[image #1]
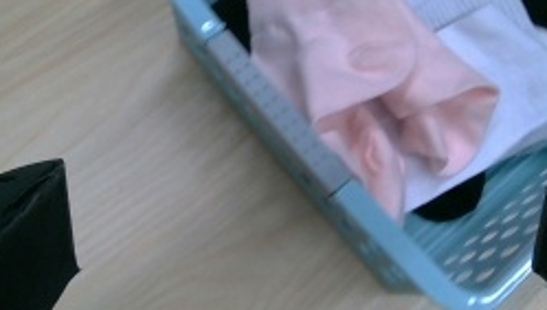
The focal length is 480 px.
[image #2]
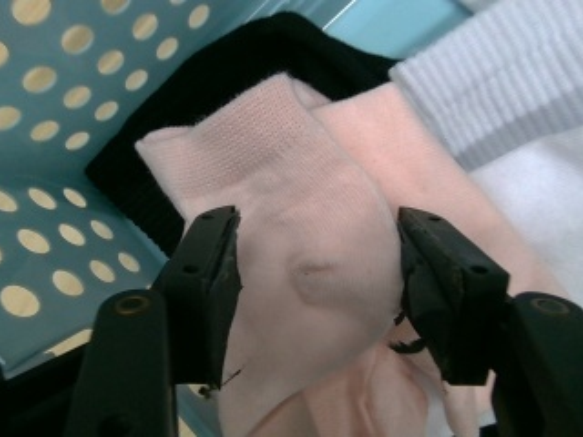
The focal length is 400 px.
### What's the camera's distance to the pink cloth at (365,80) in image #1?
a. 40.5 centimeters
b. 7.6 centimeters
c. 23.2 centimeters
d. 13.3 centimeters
c

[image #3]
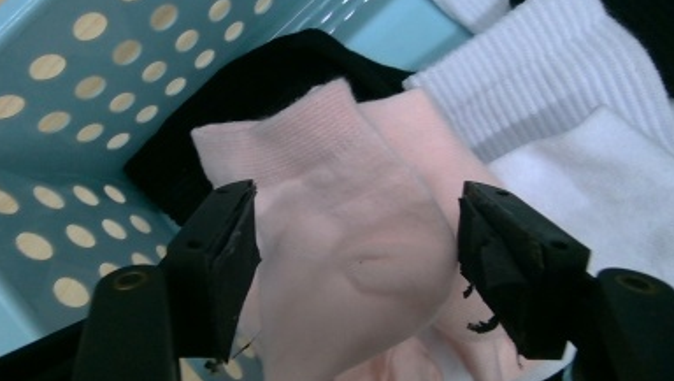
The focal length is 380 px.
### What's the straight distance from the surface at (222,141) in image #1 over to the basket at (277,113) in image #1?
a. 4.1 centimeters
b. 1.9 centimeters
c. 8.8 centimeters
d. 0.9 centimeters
c

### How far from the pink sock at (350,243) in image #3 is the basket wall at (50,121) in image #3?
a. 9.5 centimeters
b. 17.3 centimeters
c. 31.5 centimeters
a

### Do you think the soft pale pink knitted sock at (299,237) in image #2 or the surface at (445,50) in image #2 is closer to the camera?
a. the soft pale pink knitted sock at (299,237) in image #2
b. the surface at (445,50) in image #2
a

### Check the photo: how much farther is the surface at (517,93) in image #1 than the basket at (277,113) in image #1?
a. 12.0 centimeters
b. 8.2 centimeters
b

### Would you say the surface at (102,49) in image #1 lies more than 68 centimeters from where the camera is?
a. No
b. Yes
a

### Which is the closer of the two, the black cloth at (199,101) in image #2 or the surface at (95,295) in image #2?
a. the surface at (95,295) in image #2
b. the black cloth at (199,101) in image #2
a

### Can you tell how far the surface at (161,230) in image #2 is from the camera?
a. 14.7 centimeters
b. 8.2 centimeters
a

